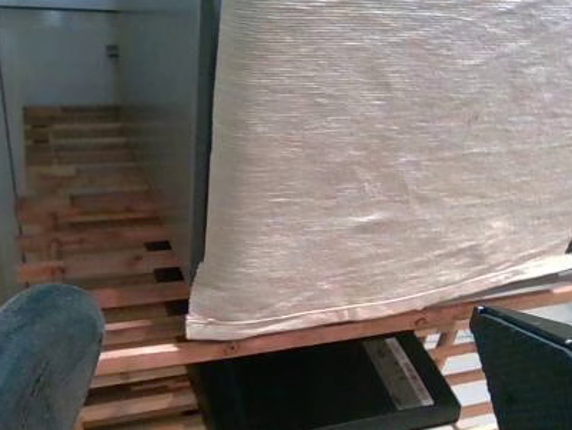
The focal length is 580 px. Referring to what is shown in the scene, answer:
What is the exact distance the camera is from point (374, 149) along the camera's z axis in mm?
361

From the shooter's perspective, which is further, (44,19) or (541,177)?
(44,19)

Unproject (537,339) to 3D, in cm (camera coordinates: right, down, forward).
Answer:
(3.7, 1.8, 8.7)

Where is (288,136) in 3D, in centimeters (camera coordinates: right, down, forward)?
(0.1, -4.4, 33.5)

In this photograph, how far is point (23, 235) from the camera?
498 millimetres

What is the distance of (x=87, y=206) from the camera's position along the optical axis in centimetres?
55.4

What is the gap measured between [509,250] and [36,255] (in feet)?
1.26

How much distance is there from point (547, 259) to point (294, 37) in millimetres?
297

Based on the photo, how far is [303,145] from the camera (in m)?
0.34

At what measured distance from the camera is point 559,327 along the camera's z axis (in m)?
0.09

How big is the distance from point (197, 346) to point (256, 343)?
0.04 m

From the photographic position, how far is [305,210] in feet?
1.19

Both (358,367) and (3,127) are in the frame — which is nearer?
(358,367)

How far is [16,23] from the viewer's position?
2.428ft

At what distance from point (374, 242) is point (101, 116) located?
51.8 cm

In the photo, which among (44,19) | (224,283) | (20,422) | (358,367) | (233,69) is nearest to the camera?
(20,422)

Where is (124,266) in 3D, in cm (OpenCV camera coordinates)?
(-13.2, 4.2, 46.0)

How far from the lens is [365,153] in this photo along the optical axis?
0.36 m

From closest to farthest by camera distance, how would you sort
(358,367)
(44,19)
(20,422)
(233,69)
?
(20,422) < (233,69) < (358,367) < (44,19)

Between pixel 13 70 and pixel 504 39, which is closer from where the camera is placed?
pixel 504 39

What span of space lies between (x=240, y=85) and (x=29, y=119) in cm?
54.3

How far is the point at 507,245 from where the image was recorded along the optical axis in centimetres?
45.0

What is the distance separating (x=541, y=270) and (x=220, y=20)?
0.33m
